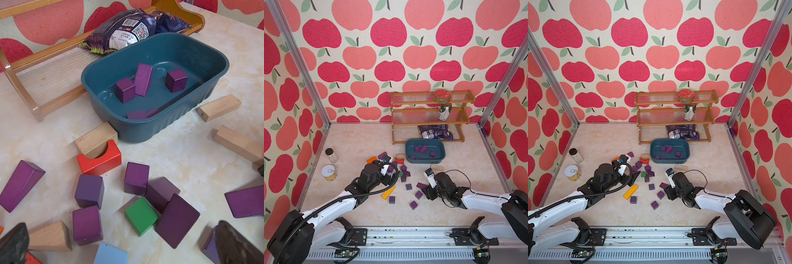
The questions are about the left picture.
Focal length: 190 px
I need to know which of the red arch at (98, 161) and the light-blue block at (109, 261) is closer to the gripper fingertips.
light-blue block
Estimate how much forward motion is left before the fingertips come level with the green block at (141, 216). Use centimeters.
8.8
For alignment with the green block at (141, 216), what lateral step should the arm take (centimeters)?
2.7 to the right
